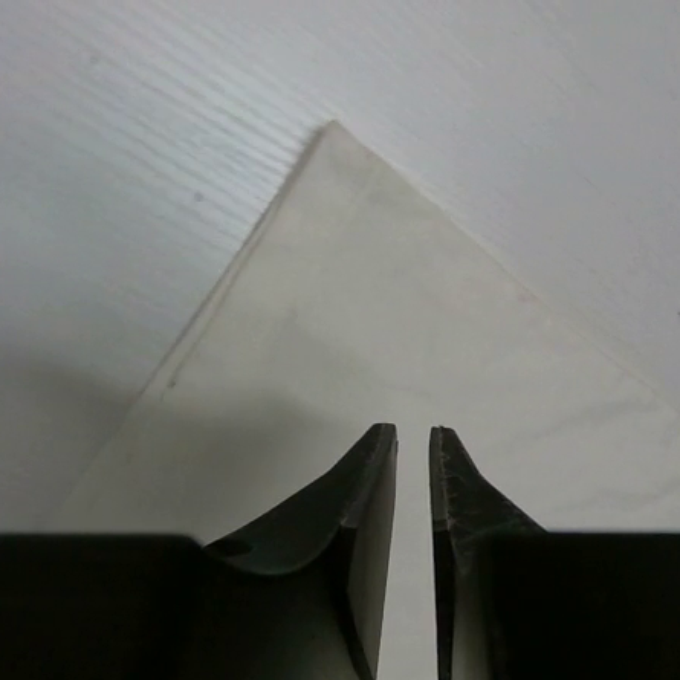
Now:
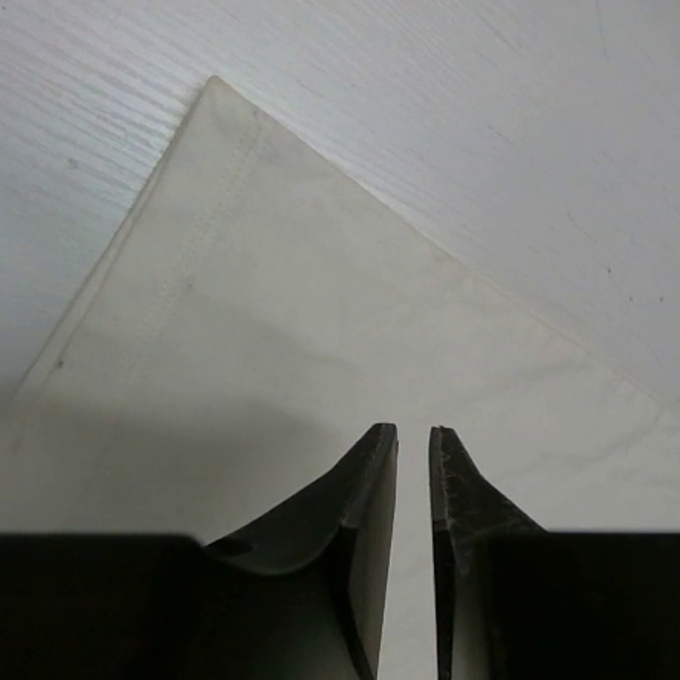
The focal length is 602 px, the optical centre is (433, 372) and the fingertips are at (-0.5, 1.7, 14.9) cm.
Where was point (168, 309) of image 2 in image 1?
[272, 336]
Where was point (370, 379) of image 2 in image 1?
[447, 410]
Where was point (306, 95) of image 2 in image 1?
[414, 139]
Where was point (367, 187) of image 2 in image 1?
[463, 228]
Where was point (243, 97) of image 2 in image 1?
[358, 141]
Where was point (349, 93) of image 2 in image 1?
[452, 138]
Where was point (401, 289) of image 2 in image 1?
[485, 326]
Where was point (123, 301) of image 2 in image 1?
[233, 328]
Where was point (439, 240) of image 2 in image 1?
[525, 280]
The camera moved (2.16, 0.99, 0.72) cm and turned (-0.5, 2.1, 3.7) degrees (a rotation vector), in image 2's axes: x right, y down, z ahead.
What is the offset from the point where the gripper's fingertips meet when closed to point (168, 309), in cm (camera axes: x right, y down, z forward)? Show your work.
Match in image 1: (272, 336)
Lens distortion: small
With the camera's turn undone = (272, 336) rotated by (0.5, -2.1, -3.7) degrees = (246, 342)
Parallax in x = 246 - 168 = 78 px
Pixels from centre = 246 - 433 = -187 px
Depth = (focal length * move right - pixels from centre * move ahead) / parallax = (602 * 2.16 - (-187) * 0.72) / 78 = (1300.32 - (-134.64)) / 78 = 1434.96 / 78 = 18.4 cm
Right of the camera = (x - centre x) * depth / focal length = (168 - 433) * 18.4 / 602 = -8.1 cm
Down from the camera = (y - centre y) * depth / focal length = (309 - 372) * 18.4 / 602 = -1.9 cm
From the fingertips = (right, down, depth) - fingertips = (-8.1, -1.9, 18.4) - (-0.5, 1.7, 14.9) = (-7.6, -3.6, 3.5) cm
Would the fingertips close on that exact spot? no
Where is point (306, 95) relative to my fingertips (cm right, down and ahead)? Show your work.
Match in image 1: (414, 139)
Lens distortion: small
With the camera's turn undone = (414, 139) rotated by (0.5, -2.1, -3.7) degrees = (377, 135)
Parallax in x = 377 - 306 = 71 px
Pixels from centre = 377 - 433 = -56 px
Depth = (focal length * move right - pixels from centre * move ahead) / parallax = (602 * 2.16 - (-56) * 0.72) / 71 = (1300.32 - (-40.32)) / 71 = 1340.64 / 71 = 18.9 cm
Right of the camera = (x - centre x) * depth / focal length = (306 - 433) * 18.9 / 602 = -4.0 cm
Down from the camera = (y - centre y) * depth / focal length = (95 - 372) * 18.9 / 602 = -8.7 cm
From the fingertips = (right, down, depth) - fingertips = (-4.0, -8.7, 18.9) - (-0.5, 1.7, 14.9) = (-3.5, -10.4, 4.0) cm
Would the fingertips close on that exact spot? no
